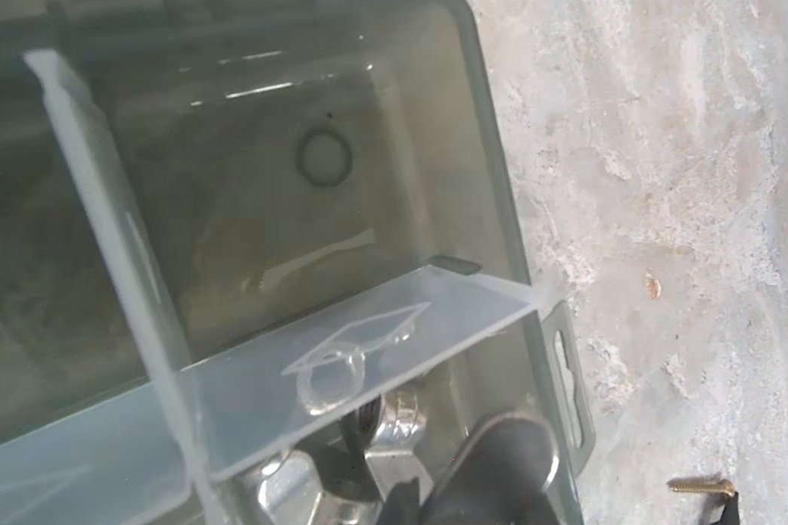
Q1. Would someone who claims the thin screw @ (687,486) lies left of the image centre be mistaken?
A1. yes

Q2. Suppose the arm on whichever side of the frame is closer handles the thin screw @ (687,486). Is that the right-side arm?
A2. yes

